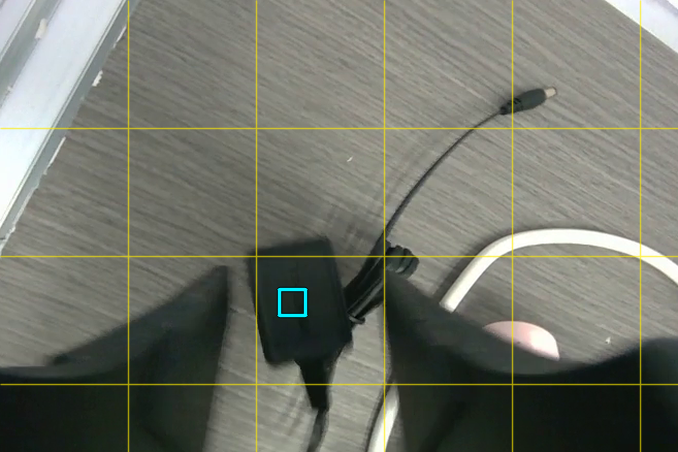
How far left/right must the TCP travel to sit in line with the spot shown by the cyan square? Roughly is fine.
5 mm left
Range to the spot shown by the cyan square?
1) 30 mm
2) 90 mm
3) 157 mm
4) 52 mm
3
